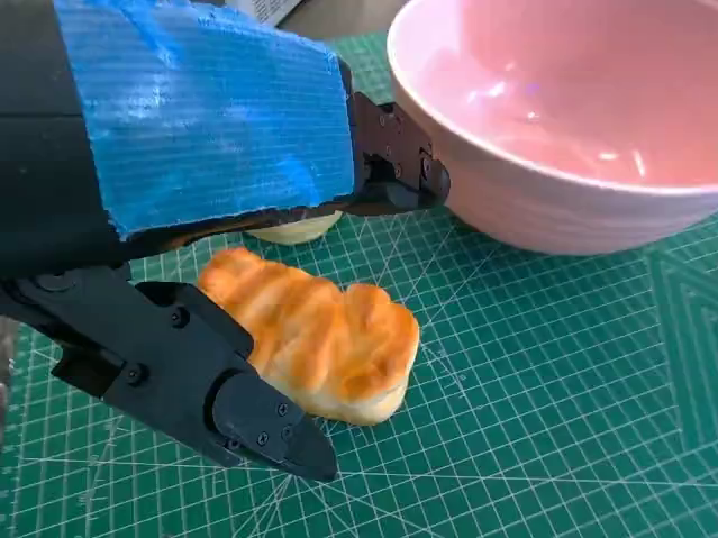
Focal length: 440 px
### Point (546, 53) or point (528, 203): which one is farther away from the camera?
point (546, 53)

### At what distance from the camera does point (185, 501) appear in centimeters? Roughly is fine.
18 centimeters

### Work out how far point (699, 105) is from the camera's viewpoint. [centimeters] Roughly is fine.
24 centimeters

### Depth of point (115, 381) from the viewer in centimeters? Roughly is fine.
7 centimeters

